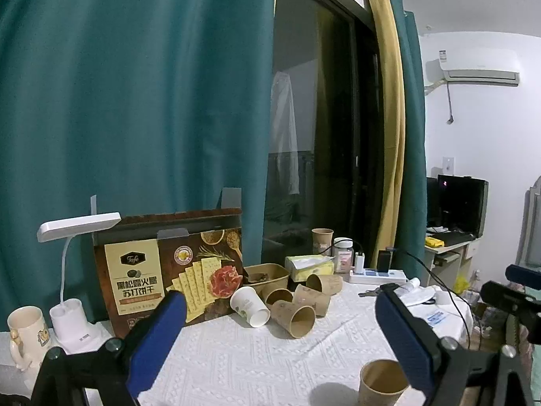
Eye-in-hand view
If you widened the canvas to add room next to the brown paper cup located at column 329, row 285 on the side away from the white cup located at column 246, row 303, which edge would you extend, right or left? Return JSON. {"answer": "right"}
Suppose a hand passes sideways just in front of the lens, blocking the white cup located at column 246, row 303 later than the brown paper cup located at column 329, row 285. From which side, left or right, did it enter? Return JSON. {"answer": "right"}
